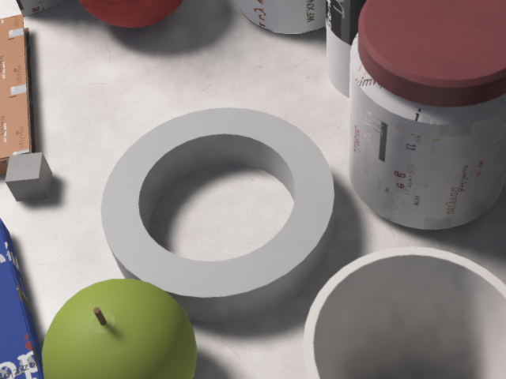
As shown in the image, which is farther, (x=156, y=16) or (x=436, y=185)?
(x=156, y=16)

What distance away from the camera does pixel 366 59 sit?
306 mm

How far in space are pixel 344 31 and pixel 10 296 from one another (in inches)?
8.29

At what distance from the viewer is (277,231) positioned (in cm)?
37.3

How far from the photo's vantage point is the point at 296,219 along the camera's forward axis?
0.348m

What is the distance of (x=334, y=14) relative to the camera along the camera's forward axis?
1.269 ft

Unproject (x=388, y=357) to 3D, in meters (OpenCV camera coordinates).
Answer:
(0.051, 0.063, 0.282)

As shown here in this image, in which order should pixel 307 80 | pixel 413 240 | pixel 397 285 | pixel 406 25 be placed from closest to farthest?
1. pixel 397 285
2. pixel 406 25
3. pixel 413 240
4. pixel 307 80

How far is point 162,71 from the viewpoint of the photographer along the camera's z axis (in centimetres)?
45.0

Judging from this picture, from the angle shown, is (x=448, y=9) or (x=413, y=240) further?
(x=413, y=240)

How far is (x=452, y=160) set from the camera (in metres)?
0.317

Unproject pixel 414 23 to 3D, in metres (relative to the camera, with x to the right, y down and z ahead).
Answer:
(0.066, -0.068, 0.307)

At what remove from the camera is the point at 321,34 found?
457 millimetres

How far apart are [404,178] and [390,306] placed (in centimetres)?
9.2

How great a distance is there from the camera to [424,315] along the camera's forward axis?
0.847ft

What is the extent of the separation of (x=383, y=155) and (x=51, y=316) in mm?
172

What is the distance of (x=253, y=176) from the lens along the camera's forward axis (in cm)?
39.6

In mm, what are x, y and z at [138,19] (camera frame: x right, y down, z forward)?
(-68, -101, 446)

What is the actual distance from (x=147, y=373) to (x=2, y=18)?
0.287 meters

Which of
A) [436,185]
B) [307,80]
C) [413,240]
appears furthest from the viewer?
[307,80]

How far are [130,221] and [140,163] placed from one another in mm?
36

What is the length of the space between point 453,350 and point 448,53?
11.5 centimetres

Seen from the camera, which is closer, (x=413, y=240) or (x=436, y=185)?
(x=436, y=185)
